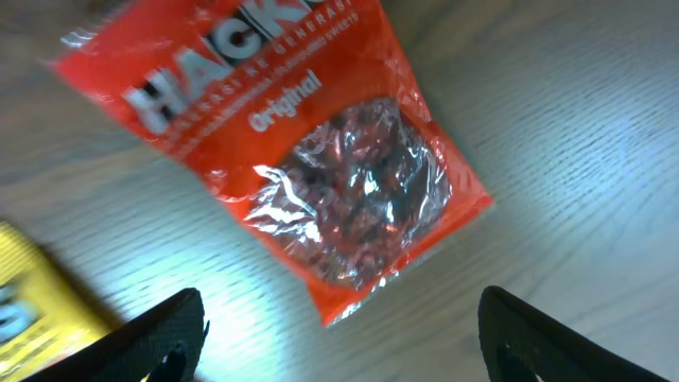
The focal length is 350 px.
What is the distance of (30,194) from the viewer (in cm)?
14.1

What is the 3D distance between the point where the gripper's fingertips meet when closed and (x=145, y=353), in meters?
0.05

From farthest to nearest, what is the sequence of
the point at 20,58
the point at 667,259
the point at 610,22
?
1. the point at 667,259
2. the point at 610,22
3. the point at 20,58

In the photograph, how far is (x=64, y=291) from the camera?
15.1 cm

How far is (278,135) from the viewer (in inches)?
5.20

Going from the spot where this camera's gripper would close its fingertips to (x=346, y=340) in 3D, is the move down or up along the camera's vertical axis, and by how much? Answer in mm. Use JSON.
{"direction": "down", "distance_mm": 56}

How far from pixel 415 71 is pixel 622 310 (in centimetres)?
26.8

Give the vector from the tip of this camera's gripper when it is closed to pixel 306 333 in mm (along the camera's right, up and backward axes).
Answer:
(-17, -48, -103)

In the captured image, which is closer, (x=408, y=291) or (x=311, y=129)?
(x=311, y=129)

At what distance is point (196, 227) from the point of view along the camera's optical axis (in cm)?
16.4

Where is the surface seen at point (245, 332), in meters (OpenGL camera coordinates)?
(-0.050, -0.078, -0.187)

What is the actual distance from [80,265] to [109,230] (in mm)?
21

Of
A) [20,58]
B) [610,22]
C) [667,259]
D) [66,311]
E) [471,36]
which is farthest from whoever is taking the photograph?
[667,259]

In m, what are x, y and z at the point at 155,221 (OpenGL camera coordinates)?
(-0.083, -0.015, -0.158)

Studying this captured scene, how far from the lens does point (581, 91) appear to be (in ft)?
0.66

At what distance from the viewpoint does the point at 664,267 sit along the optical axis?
273 mm

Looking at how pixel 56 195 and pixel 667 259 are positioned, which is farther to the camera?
pixel 667 259

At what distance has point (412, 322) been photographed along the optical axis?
0.22 m

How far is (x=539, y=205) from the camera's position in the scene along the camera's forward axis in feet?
0.72

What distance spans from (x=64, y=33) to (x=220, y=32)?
63 mm

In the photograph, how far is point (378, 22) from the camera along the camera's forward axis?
0.13 meters

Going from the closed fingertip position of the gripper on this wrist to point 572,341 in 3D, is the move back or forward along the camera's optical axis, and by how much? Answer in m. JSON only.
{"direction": "back", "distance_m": 0.036}

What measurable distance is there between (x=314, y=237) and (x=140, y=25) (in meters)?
0.10

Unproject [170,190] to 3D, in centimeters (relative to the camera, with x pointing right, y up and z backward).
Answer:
(-7.5, 0.0, -15.6)

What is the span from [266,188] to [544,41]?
170mm

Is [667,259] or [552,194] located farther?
[667,259]

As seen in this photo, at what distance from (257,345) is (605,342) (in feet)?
0.93
